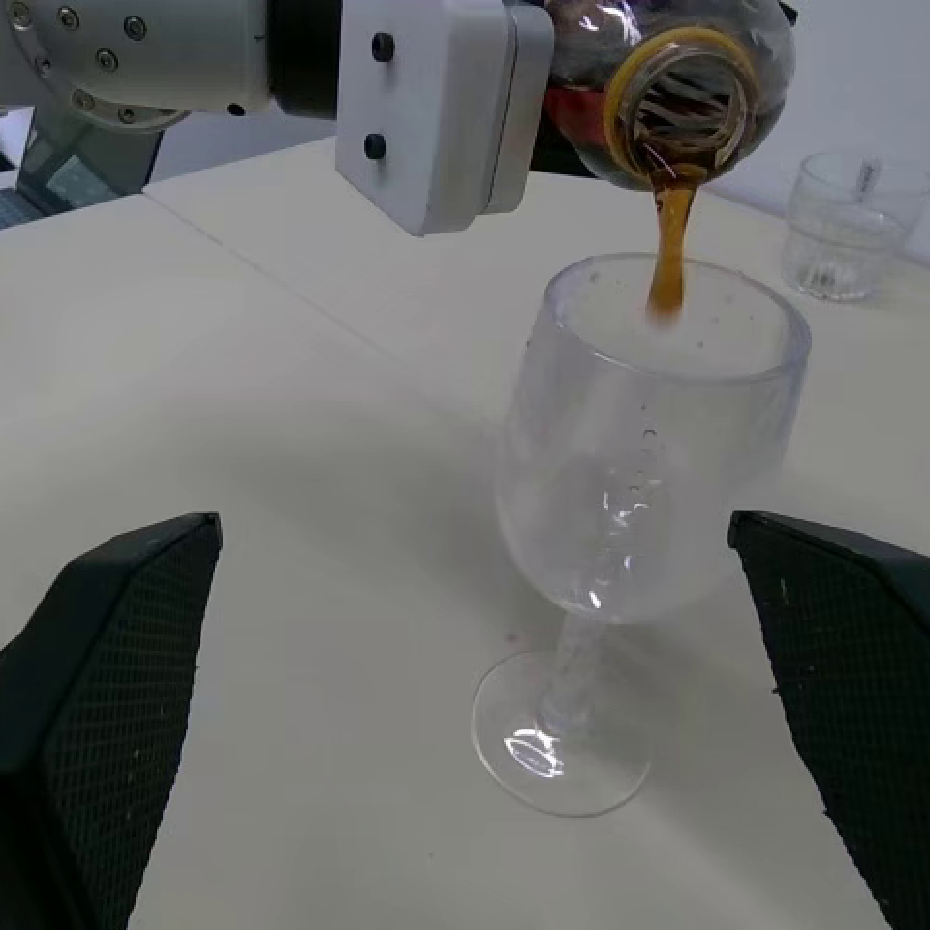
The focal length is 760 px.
(1) the tumbler, width
Solution: Approx. 8.1cm.
(2) which is nearer, the tumbler or the drink
Solution: The drink.
